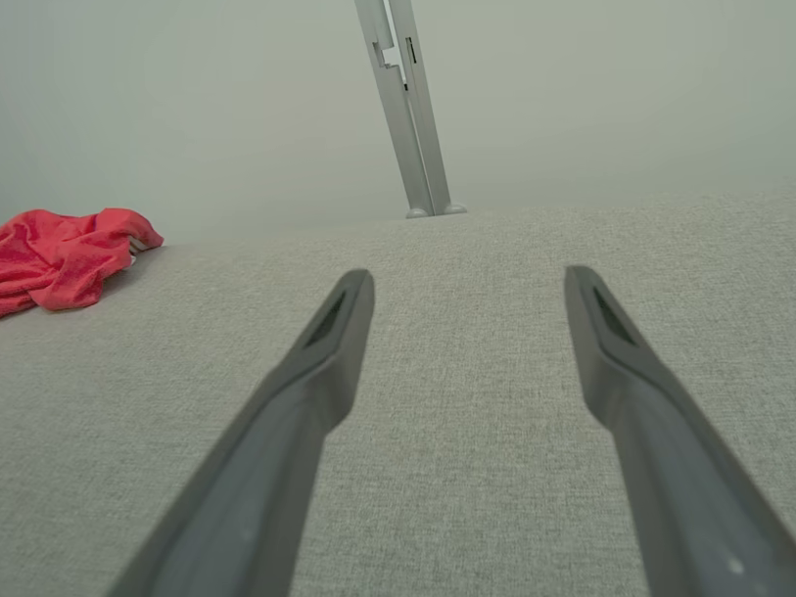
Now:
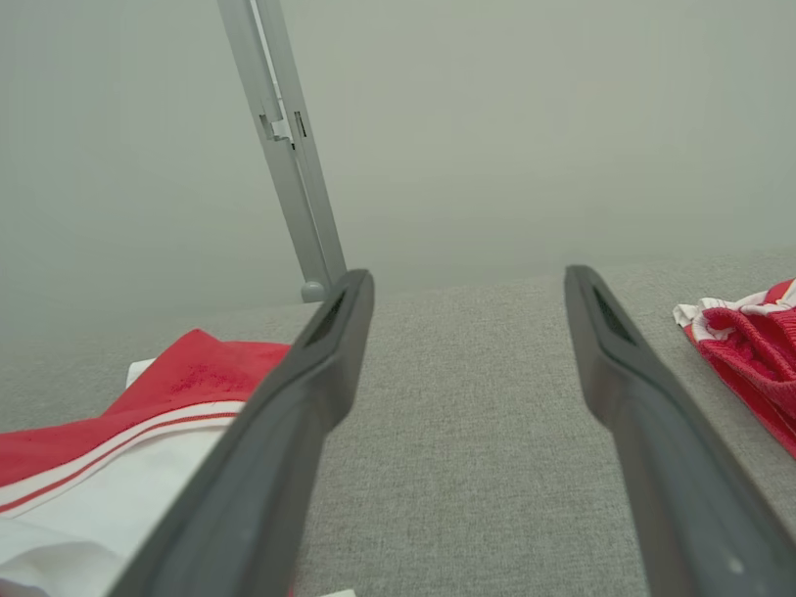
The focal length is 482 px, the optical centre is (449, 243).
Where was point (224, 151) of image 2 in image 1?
[338, 80]
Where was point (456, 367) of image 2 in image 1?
[587, 263]
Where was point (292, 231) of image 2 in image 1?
[399, 159]
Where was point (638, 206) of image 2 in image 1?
[758, 134]
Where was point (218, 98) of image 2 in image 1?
[333, 27]
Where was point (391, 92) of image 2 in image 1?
[500, 15]
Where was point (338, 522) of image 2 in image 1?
[493, 376]
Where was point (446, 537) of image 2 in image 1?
hidden
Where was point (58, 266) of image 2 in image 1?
[191, 191]
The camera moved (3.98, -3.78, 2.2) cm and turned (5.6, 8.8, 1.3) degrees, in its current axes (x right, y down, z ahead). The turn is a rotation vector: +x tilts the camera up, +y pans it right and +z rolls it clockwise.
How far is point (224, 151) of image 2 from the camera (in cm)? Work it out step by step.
In image 1: (338, 80)
Lens distortion: small
Without the rotation = (338, 80) rotated by (-5.6, -8.8, -1.3) degrees = (258, 128)
Shift in x = 258 - 224 = 34 px
Pixels from centre = 258 - 449 = -191 px
Depth = (focal length * move right - pixels from centre * move ahead) / shift = (482 * 3.98 - (-191) * 2.2) / 34 = (1918.36 - (-420.2)) / 34 = 2338.56 / 34 = 68.8 cm
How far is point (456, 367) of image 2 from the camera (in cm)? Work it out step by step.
In image 1: (587, 263)
Lens distortion: small
Without the rotation = (587, 263) rotated by (-5.6, -8.8, -1.3) degrees = (511, 307)
Shift in y = 307 - 367 = -60 px
Pixels from centre = 307 - 243 = 64 px
Depth = (focal length * move down - pixels from centre * move ahead) / shift = (482 * (-3.78) - 64 * 2.2) / (-60) = (-1821.96 - 140.8) / (-60) = -1962.76 / (-60) = 32.7 cm
